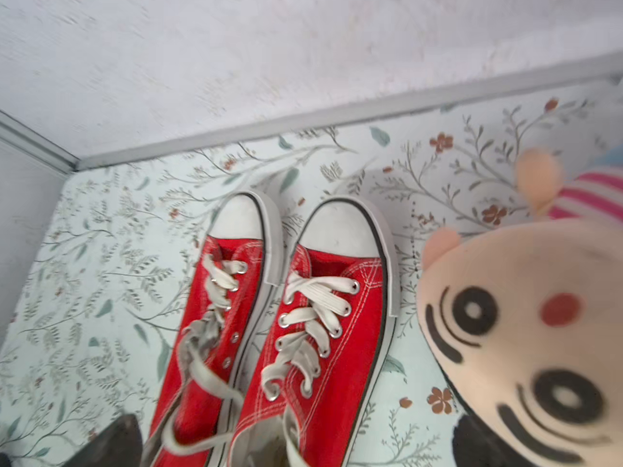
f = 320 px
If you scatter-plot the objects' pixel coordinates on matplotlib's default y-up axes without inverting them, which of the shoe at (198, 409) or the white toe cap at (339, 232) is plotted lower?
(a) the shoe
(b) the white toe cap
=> (b)
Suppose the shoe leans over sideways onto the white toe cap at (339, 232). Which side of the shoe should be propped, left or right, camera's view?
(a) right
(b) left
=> (a)
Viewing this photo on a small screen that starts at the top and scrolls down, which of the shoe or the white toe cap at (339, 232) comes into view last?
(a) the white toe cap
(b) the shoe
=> (b)
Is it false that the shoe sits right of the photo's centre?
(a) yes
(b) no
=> (a)
